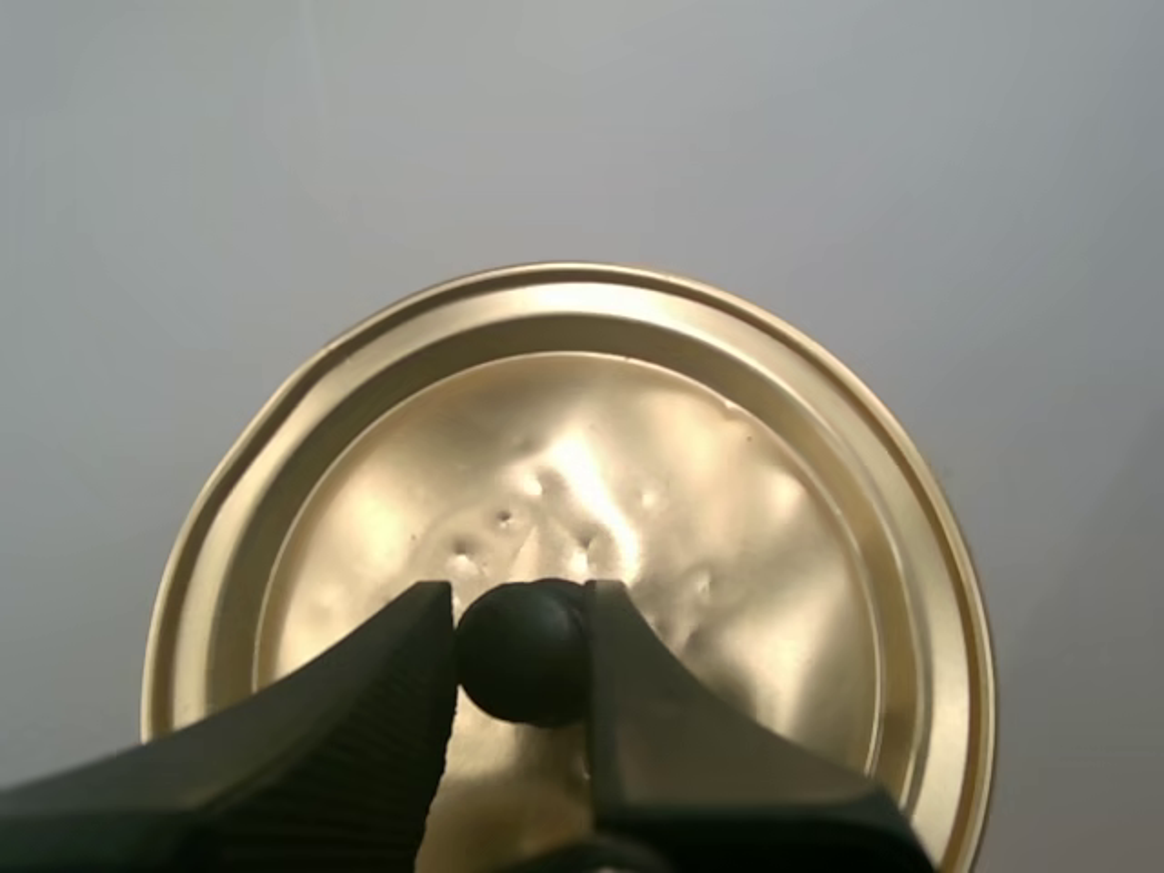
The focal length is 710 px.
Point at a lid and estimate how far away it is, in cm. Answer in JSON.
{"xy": [579, 422], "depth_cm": 15.6}
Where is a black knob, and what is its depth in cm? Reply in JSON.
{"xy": [522, 646], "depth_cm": 11.6}
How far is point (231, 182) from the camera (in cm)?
29.6
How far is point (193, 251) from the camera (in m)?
0.296
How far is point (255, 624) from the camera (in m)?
0.156
